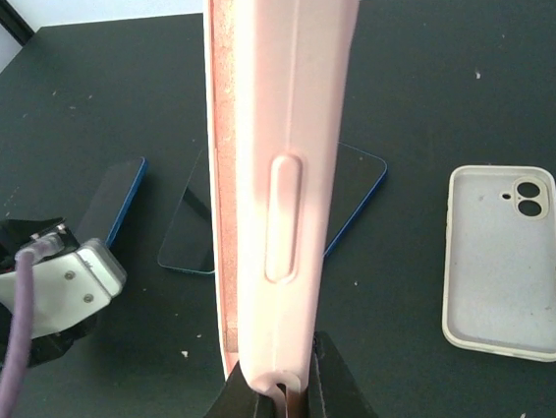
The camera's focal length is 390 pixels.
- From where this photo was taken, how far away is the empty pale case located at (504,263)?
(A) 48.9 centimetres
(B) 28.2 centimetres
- B
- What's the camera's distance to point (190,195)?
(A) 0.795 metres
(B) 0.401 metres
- B
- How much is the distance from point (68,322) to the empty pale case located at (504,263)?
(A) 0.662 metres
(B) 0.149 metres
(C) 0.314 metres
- C
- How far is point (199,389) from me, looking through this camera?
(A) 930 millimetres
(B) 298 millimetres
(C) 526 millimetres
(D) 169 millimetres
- B
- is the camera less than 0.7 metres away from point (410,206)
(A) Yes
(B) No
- A
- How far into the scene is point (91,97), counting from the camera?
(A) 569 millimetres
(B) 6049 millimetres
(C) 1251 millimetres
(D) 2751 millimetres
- A
